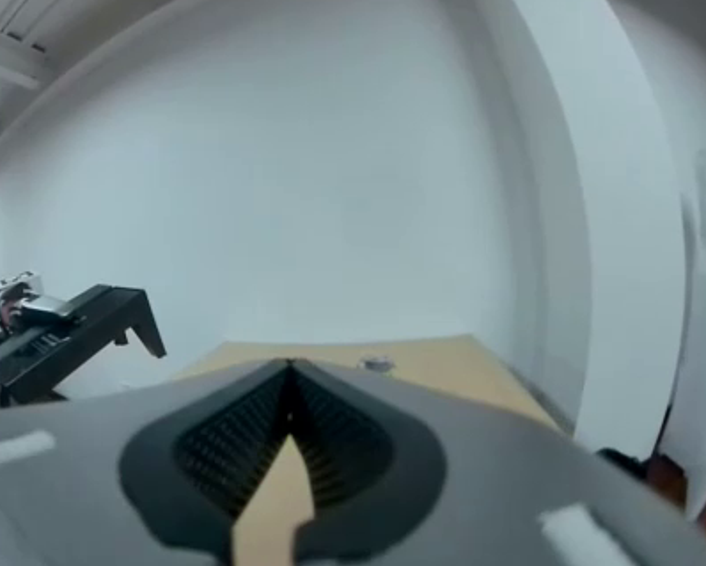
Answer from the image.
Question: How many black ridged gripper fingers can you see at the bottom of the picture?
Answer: Two fingers

Question: Determine whether pixel (247, 222) is positioned at a distance of less than 500 mm from the camera.
Answer: no

Question: How far from pixel (481, 236) is the point at (64, 323)? Answer in millimetres.
Answer: 1087

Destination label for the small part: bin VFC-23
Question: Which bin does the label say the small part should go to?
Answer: Bin VFC-23

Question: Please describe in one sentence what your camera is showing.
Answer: A grey and black gripper is seen close up in front of a tan tabletop, with a plain white wall behind it, a black mechanical part on the left and a white column on the right.

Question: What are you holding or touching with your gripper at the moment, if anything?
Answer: Nothing can be seen held in the gripper.

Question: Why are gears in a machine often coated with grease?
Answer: Grease reduces friction and wear between the gear teeth.

Question: How far away does the point at (64, 323) sit from the point where this was shot? Answer in millimetres.
Answer: 222

